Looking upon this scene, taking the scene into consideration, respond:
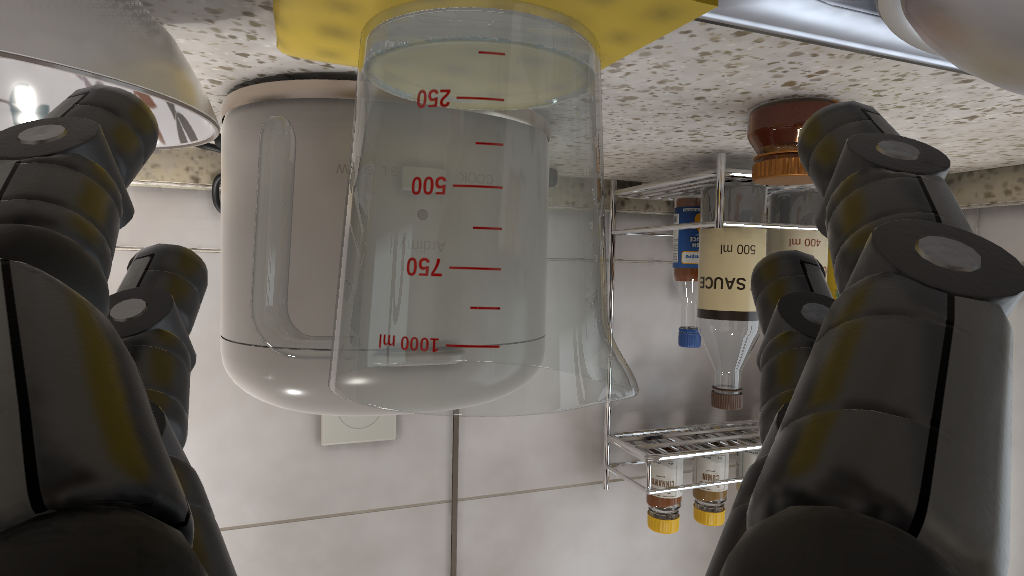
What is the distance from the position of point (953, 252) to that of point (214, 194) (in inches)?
25.68

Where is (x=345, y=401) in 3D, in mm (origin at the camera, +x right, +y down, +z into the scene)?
(-105, 72, 377)

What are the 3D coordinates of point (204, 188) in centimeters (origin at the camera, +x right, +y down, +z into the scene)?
(-32.1, -10.4, 62.3)

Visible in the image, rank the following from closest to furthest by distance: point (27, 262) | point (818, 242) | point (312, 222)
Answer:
point (27, 262), point (312, 222), point (818, 242)

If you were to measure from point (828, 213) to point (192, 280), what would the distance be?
0.429 ft

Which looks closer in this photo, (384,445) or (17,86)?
(17,86)

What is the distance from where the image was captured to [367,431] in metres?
0.686

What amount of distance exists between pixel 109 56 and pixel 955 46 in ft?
0.978

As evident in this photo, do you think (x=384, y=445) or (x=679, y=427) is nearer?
(x=384, y=445)

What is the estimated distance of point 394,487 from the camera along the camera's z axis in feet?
2.326

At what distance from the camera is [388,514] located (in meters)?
0.708

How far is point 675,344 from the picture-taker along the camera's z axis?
0.842 meters

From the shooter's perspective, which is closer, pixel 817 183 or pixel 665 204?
pixel 817 183

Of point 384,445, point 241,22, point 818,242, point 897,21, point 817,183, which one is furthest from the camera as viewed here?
point 384,445

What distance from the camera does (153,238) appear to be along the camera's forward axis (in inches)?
24.03

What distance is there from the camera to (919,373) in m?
0.057

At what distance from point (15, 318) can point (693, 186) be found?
66.1cm

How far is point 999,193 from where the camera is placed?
0.633 metres

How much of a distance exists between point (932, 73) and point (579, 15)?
0.777 ft

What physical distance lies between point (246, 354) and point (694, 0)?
1.061 feet

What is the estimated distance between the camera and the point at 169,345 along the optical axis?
0.115 metres

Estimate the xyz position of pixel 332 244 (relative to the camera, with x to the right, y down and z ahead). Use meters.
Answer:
(-0.109, -0.026, 0.363)

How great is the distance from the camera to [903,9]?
9.58 inches
